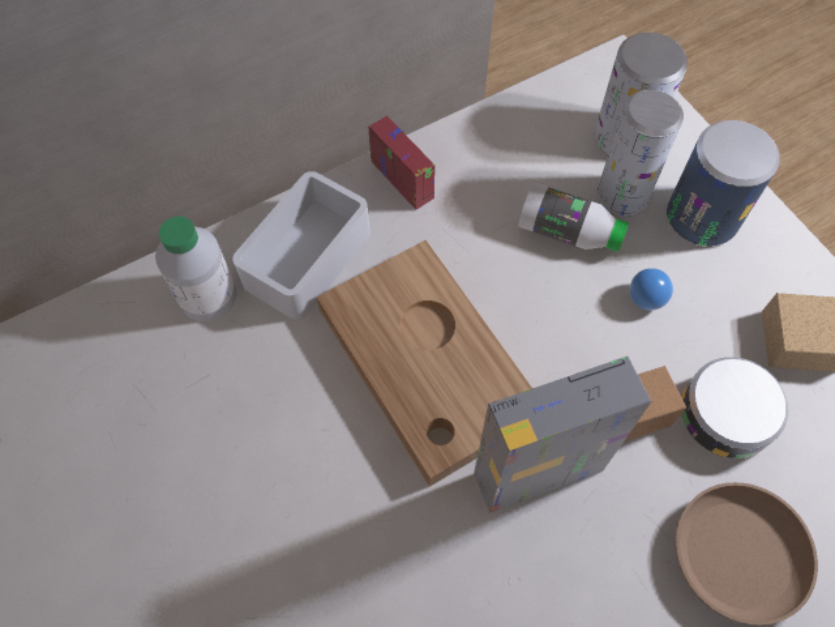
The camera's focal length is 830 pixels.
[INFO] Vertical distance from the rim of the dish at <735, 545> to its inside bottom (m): 0.017
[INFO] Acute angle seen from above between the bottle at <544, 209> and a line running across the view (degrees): 23
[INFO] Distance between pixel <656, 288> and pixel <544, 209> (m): 0.129
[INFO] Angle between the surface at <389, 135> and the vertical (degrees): 89
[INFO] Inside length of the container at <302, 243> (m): 0.112
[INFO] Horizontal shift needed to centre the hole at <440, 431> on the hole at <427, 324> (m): 0.103
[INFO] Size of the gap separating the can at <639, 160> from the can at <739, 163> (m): 0.019
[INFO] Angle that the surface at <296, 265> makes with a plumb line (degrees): 90
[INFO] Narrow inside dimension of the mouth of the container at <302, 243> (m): 0.062
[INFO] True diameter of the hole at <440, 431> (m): 0.025
